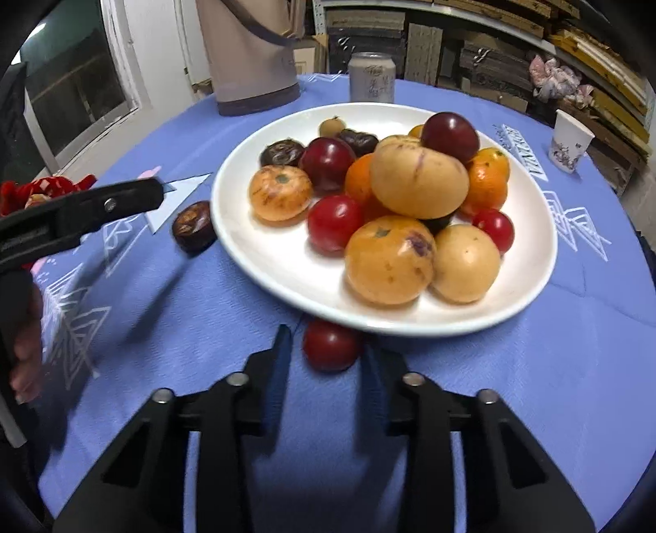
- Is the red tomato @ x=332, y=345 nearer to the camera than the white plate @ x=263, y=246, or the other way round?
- The red tomato
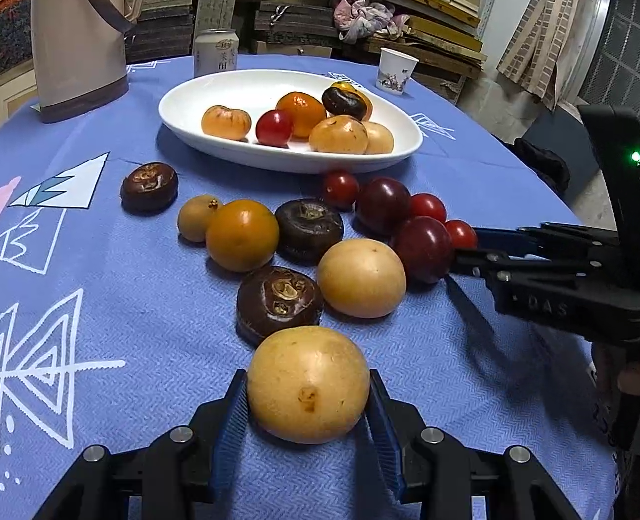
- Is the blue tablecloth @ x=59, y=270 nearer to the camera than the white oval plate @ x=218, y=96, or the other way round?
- The blue tablecloth
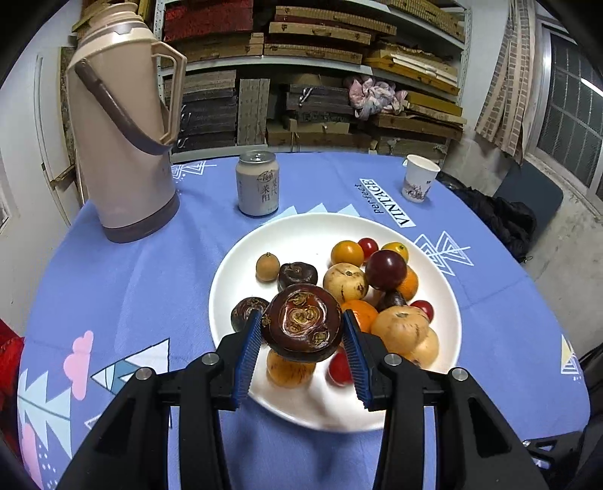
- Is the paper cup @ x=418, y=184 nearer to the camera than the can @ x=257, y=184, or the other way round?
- The can
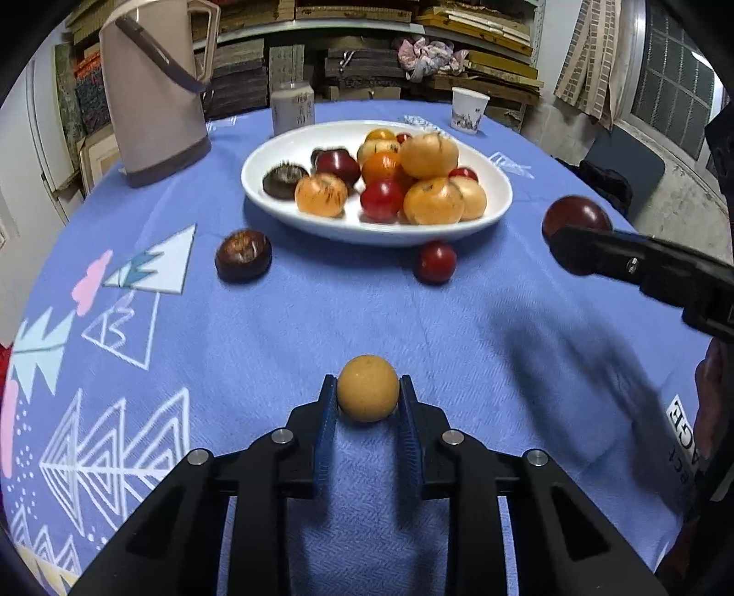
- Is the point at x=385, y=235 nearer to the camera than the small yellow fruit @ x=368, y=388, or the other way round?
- The small yellow fruit @ x=368, y=388
